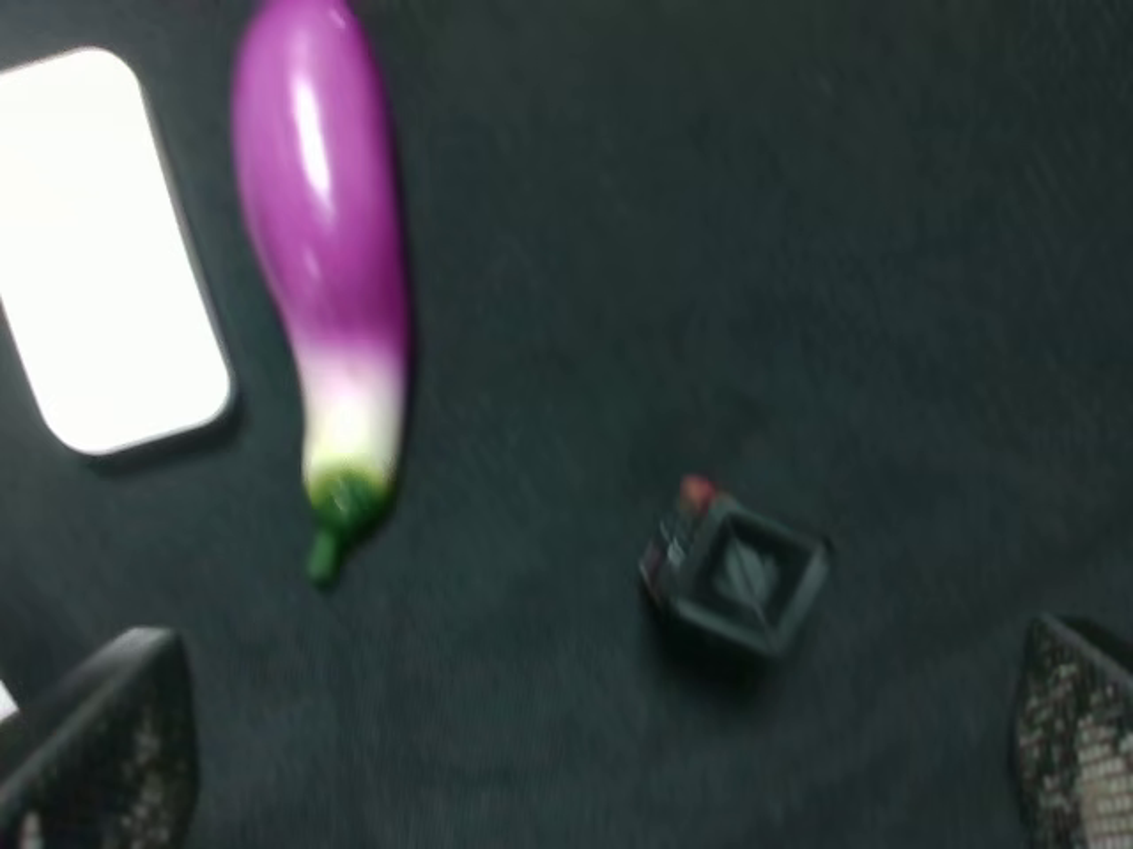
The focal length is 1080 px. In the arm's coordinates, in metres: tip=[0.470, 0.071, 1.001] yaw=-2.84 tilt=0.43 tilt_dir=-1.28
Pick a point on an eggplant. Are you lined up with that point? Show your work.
Eggplant: pixel (312, 140)
Going straight down, the gripper lands at: (550, 533)
Error right in the picture ~ -0.075 m
Error up in the picture ~ 0.126 m
Picture right, in the arm's axes = (cos(yaw), sin(yaw)) = (cos(-2.84), sin(-2.84)) = (-0.955, -0.297)
Picture up, in the arm's axes = (-sin(yaw), cos(yaw)) = (0.297, -0.955)
Move = error right * picture right + error up * picture up = -0.075 * (-0.955, -0.297) + 0.126 * (0.297, -0.955) = (0.109, -0.098) m
Goal = tip + move = (0.470, 0.071) + (0.109, -0.098) = (0.579, -0.027) m
Length of the move = sqrt(0.109**2 + (-0.098)**2) = 0.147 m
Lined up (within 0.02 m)? 0.147 >= 0.02, so no
